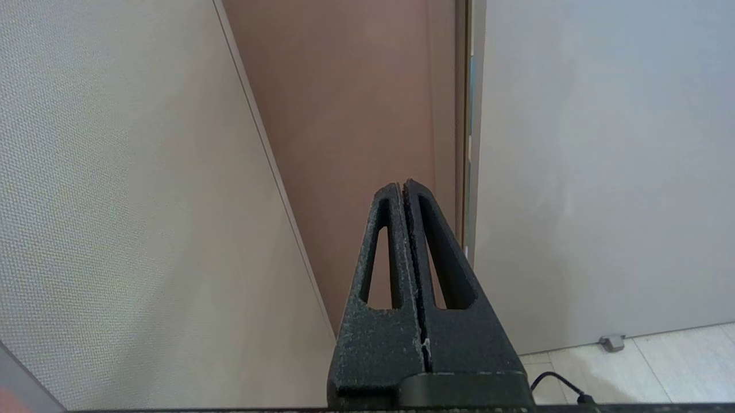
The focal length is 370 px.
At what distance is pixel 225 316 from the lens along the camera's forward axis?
13.93 inches

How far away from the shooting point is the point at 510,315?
755mm

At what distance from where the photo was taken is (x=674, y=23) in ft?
1.42

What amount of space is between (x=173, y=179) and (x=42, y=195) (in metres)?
0.11

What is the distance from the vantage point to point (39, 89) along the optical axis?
7.60 inches

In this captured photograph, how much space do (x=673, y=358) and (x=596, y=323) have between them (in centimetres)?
16.9

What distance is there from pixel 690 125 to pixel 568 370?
527mm

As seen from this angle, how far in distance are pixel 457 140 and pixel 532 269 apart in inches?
11.40

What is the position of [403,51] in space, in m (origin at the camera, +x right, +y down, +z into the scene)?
(0.050, -0.236, 0.545)

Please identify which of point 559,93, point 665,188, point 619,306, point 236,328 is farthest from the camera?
point 619,306

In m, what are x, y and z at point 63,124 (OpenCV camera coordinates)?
(-0.170, -0.048, 0.204)

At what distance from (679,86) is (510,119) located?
21.5cm

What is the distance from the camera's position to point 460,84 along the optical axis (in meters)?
0.51

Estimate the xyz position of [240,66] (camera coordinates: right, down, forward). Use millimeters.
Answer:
(-163, -184, 468)

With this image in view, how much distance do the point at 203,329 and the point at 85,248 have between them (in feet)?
0.44

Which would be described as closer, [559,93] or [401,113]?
[559,93]

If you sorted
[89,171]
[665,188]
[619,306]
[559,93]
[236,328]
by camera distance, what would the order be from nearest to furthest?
[89,171] → [236,328] → [559,93] → [665,188] → [619,306]

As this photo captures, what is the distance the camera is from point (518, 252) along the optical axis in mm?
648

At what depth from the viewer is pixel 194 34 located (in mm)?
362

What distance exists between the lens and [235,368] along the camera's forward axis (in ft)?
1.18

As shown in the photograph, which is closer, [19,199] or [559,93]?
[19,199]

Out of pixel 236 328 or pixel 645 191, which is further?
pixel 645 191

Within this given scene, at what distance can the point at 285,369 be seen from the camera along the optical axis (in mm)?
495
